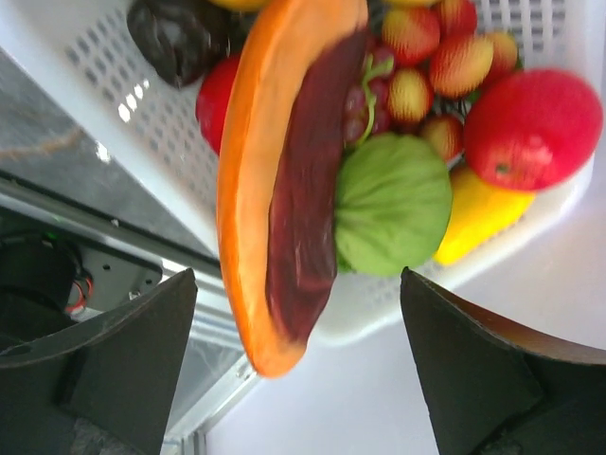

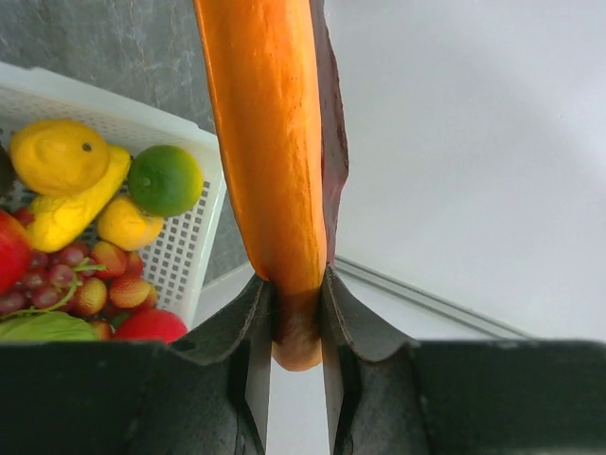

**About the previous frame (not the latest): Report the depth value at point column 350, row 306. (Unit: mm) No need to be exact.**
336

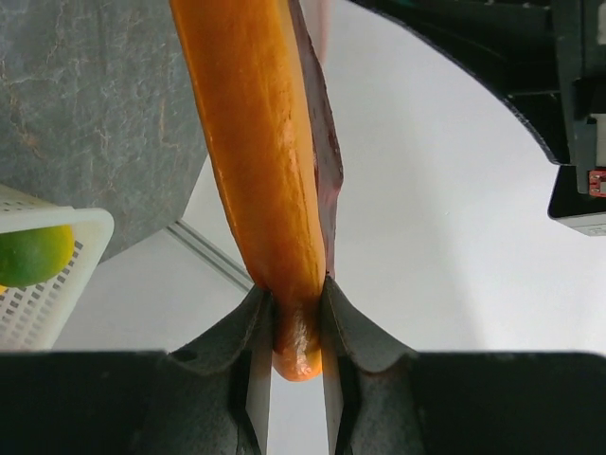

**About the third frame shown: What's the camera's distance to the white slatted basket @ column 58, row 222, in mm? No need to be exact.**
273

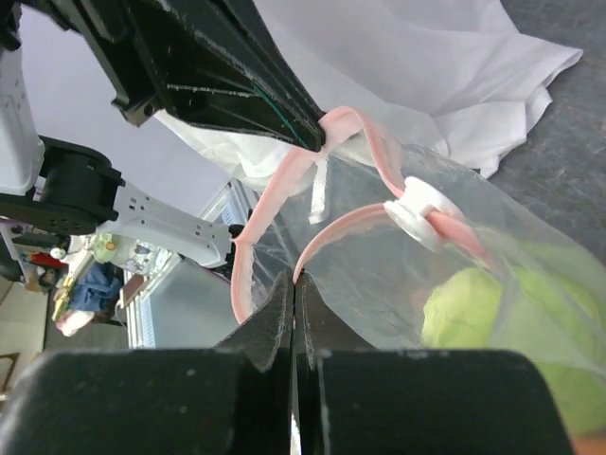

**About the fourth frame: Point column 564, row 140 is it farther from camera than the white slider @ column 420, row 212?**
yes

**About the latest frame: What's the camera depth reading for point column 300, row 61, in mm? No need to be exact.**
414

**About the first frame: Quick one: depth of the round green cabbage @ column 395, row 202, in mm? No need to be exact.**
224

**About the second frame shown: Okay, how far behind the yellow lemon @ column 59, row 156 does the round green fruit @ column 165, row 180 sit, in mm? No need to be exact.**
91

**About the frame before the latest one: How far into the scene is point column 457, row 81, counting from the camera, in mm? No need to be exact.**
496

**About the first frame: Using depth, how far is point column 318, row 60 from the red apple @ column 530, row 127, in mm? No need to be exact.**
135

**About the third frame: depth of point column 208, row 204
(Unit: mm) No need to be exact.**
736

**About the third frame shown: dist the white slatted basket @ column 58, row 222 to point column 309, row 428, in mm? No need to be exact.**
518

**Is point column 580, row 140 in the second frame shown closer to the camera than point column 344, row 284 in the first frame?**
no

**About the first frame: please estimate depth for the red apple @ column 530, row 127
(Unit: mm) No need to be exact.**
220

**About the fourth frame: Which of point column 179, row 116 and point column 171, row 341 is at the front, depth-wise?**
point column 179, row 116

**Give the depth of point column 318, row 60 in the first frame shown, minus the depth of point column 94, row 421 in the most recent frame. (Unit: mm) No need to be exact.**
163

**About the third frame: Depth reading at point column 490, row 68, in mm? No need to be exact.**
118

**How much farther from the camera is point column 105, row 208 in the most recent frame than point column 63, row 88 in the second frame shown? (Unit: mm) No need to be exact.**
190

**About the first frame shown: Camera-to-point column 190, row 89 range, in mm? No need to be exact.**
247

